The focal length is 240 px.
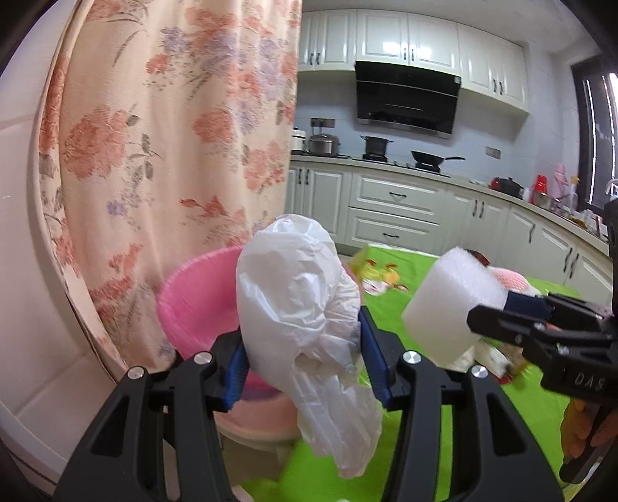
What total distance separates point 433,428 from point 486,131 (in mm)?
2570

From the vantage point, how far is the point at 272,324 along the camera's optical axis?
0.270ft

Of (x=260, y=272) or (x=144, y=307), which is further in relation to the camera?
(x=144, y=307)

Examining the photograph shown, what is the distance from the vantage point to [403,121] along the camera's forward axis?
1.777m

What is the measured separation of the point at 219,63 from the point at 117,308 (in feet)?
1.429

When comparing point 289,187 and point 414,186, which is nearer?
point 414,186

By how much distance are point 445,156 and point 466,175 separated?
0.264 metres

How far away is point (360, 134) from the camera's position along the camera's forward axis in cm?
203.8

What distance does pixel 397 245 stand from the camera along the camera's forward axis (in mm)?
1784

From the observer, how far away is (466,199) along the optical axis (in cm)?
145.8

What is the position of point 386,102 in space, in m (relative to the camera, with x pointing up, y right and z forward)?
(1.319, 0.685, 1.693)

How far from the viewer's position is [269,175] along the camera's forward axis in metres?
0.628

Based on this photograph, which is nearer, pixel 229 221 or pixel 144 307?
pixel 144 307

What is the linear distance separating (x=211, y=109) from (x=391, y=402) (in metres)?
0.460

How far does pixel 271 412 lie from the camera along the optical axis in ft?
0.797

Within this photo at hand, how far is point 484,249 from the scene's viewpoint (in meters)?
1.517

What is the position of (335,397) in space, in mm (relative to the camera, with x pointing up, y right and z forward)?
(-62, 12, 89)

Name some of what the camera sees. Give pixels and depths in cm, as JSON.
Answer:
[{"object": "crumpled white plastic bag", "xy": [305, 309], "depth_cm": 8.6}, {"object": "floral curtain", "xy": [174, 135], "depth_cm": 31.6}]
